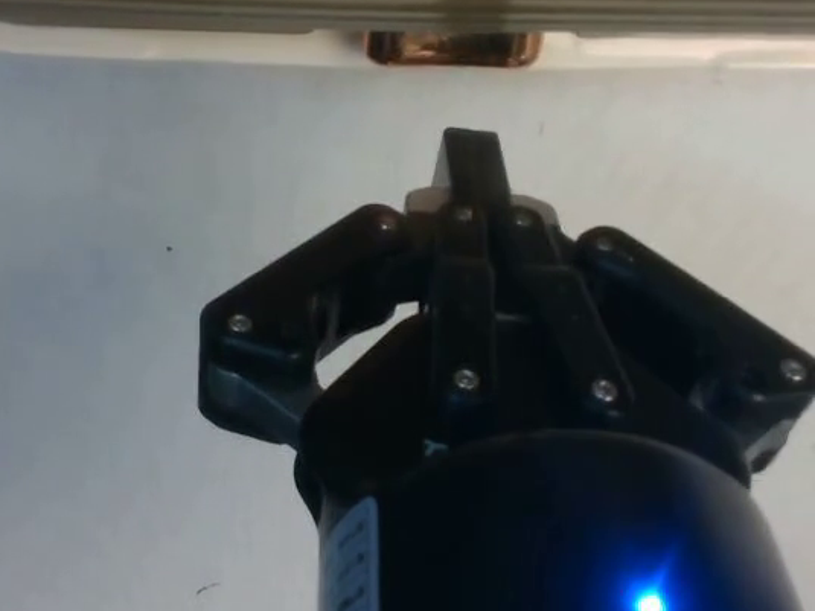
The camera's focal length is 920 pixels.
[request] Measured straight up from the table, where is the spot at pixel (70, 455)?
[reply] 0.0 cm
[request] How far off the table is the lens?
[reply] 39.0 cm
